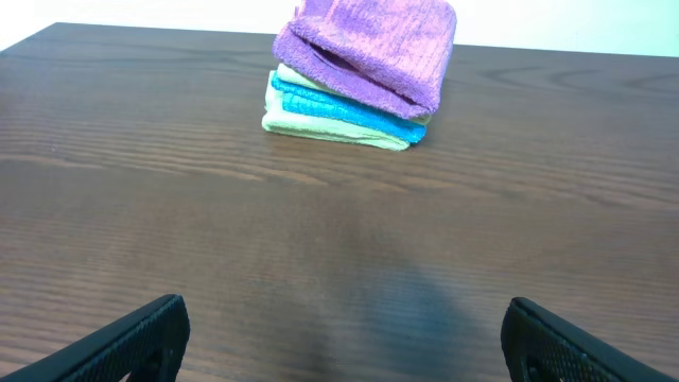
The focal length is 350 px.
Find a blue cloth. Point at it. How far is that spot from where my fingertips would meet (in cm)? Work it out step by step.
Where the fingertips would meet: pixel (338, 313), depth ≈ 9.5 cm
Blue cloth: pixel (308, 101), depth ≈ 33.7 cm
Ahead = object depth - fingertip depth = 33.7 - 9.5 = 24.2 cm
Right of the fingertips ≈ -3.2 cm
Down from the fingertips ≈ -12.2 cm
Straight-line distance = sqrt(ahead^2 + right^2 + down^2) = sqrt(24.2^2 + (-3.2)^2 + (-12.2)^2) = 27.3 cm
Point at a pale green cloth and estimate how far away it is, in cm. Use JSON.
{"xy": [286, 72], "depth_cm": 32.3}
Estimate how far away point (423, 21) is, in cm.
32.1
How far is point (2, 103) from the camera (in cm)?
41.0
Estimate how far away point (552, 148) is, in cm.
36.9
